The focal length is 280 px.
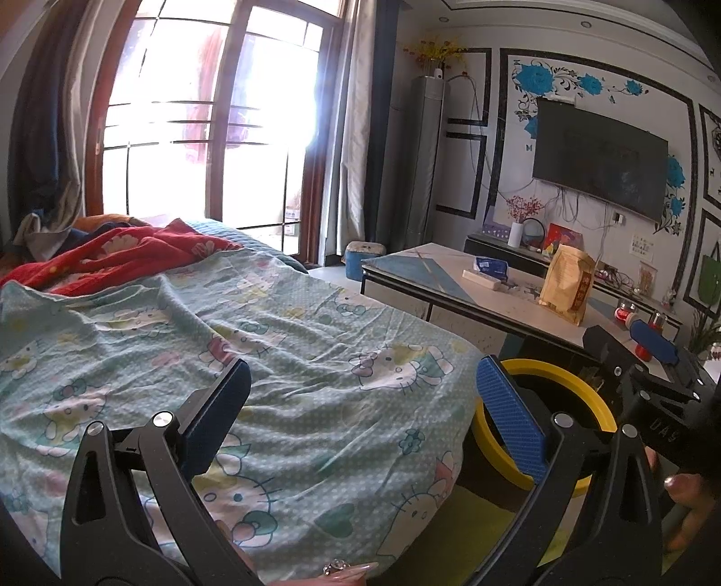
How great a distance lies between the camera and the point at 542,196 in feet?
6.127

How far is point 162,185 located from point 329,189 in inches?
48.53

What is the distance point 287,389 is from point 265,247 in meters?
0.856

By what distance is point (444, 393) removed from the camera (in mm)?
267

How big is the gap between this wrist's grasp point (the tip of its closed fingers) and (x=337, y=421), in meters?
0.121

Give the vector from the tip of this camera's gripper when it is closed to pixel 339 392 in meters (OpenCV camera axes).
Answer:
(-0.020, 0.065, 0.118)

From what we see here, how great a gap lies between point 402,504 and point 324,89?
7.692 ft

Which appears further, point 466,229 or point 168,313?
point 466,229

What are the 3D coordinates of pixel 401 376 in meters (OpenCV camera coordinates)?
(0.043, 0.096, 0.286)

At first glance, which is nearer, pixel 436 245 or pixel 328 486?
pixel 328 486

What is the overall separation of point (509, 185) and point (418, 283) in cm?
176.0

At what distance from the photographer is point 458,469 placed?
0.217 meters

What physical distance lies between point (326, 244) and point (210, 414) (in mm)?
2203

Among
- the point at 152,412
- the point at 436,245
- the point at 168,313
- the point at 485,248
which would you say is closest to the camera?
the point at 152,412

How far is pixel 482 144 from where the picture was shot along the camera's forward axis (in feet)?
6.938

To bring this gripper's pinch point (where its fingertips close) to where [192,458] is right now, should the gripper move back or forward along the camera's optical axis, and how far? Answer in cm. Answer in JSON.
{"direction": "back", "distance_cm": 7.4}

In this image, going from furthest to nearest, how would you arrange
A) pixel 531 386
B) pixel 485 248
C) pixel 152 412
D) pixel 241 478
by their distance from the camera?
pixel 485 248, pixel 531 386, pixel 152 412, pixel 241 478

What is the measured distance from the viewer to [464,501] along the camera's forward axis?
21.6 cm

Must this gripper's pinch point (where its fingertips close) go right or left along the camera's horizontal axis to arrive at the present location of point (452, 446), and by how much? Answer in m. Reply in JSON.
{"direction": "right", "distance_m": 0.085}

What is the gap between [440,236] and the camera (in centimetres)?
261.0

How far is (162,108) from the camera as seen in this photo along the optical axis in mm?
1053

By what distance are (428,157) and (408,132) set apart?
0.301m

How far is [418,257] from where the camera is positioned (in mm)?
1271

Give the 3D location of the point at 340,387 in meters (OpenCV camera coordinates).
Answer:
(-0.020, 0.100, 0.265)

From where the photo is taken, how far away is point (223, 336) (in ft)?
1.019

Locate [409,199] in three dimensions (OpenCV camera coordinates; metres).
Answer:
(0.429, -0.767, 2.337)
